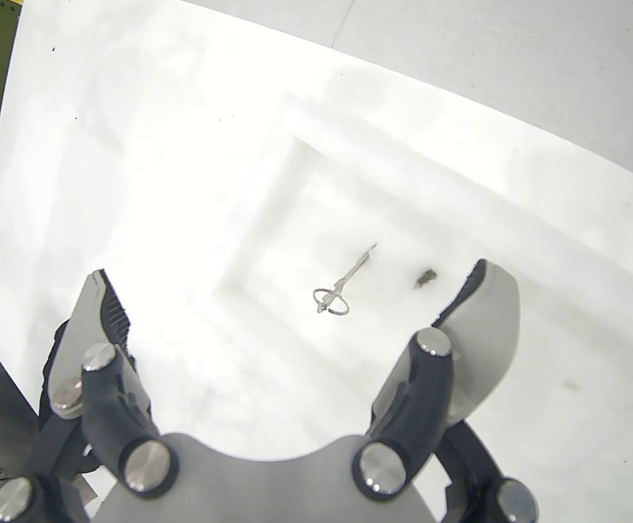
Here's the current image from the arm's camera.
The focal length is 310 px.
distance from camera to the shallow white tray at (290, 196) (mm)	212
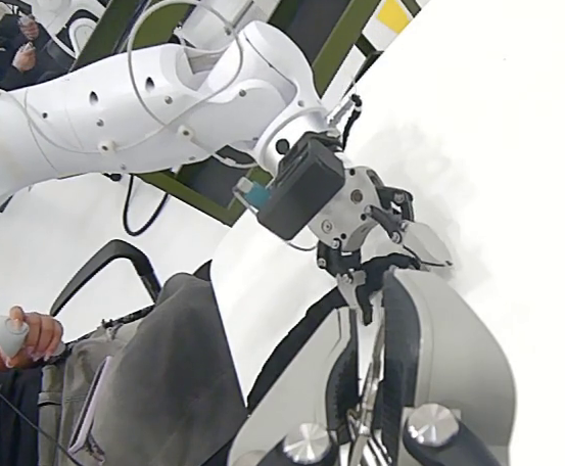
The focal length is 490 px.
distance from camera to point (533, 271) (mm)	364
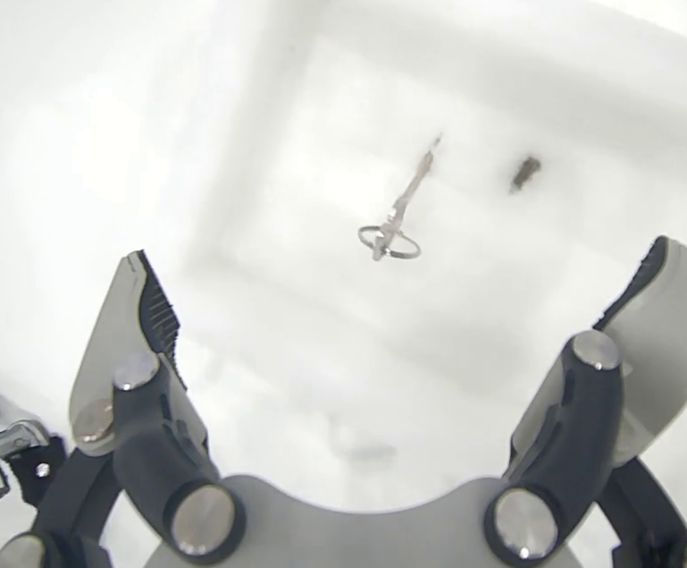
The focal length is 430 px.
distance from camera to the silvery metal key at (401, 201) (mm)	171
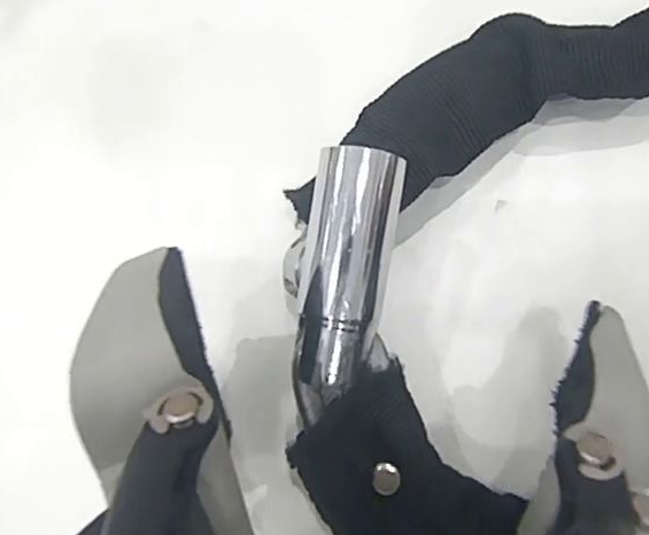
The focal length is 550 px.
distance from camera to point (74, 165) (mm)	168
